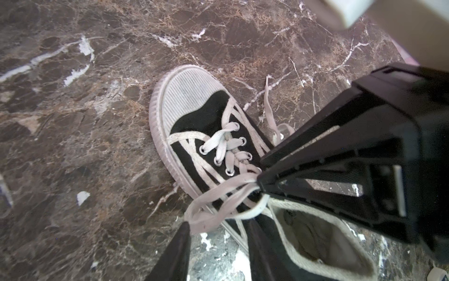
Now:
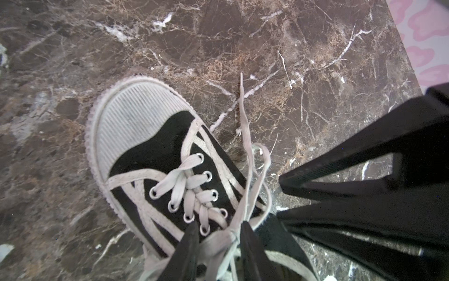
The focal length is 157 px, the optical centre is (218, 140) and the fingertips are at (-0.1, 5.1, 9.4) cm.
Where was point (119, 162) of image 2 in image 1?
[177, 124]
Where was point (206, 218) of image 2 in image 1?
[245, 170]
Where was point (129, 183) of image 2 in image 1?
[185, 140]
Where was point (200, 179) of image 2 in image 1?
[238, 141]
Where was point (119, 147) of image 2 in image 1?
[178, 112]
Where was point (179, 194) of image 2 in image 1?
[222, 152]
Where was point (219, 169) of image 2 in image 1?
[252, 136]
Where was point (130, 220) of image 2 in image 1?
[184, 170]
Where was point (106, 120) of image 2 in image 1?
[168, 92]
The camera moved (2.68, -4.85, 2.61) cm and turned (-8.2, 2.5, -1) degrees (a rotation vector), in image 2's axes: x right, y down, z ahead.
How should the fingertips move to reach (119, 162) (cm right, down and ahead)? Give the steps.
In image 1: (177, 124)
Lens distortion: small
Without the rotation = (177, 124) rotated by (8.2, -2.5, 1) degrees = (169, 100)
Parallax in y = 100 - 162 = -62 px
Pixels from centre = 100 - 140 = -40 px
Depth = (focal length * move down - pixels from centre * move ahead) / parallax = (157 * (-4.85) - (-40) * 2.61) / (-62) = (-761.45 - (-104.4)) / (-62) = -657.05 / (-62) = 10.6 cm
Right of the camera = (x - centre x) * depth / focal length = (119 - 218) * 10.6 / 157 = -6.7 cm
Down from the camera = (y - centre y) * depth / focal length = (162 - 140) * 10.6 / 157 = 1.5 cm
Offset = (right, down, depth) - fingertips = (-6.7, 1.5, 10.6) - (-0.1, 5.1, 9.4) = (-6.6, -3.6, 1.2) cm
Between the fingers? no
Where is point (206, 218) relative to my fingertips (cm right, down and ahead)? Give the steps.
In image 1: (245, 170)
Lens distortion: small
Without the rotation = (245, 170) rotated by (8.2, -2.5, 1) degrees = (237, 147)
Parallax in y = 147 - 218 = -71 px
Pixels from centre = 147 - 140 = 7 px
Depth = (focal length * move down - pixels from centre * move ahead) / parallax = (157 * (-4.85) - 7 * 2.61) / (-71) = (-761.45 - 18.27) / (-71) = -779.72 / (-71) = 11.0 cm
Right of the camera ≈ -0.8 cm
Down from the camera ≈ 5.1 cm
Offset = (right, down, depth) - fingertips = (-0.8, 5.1, 11.0) - (-0.1, 5.1, 9.4) = (-0.7, 0.0, 1.6) cm
Between the fingers? maybe
